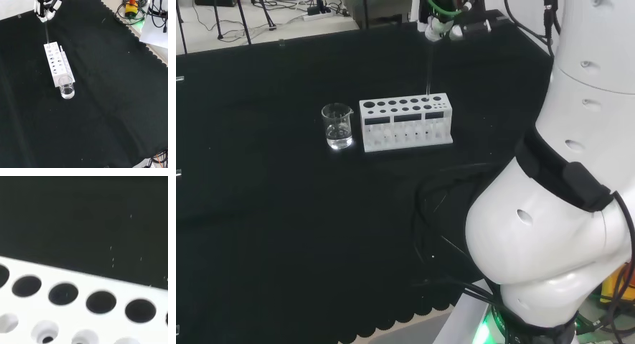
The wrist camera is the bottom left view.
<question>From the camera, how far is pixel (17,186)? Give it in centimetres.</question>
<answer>53.0 cm or so.</answer>
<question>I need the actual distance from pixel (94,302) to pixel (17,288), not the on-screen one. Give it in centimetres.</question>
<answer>Around 6.1 cm.</answer>
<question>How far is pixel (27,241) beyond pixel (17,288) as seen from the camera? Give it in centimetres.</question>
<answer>14.4 cm behind.</answer>
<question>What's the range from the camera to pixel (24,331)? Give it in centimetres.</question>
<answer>About 29.1 cm.</answer>
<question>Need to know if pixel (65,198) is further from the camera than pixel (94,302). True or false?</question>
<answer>true</answer>
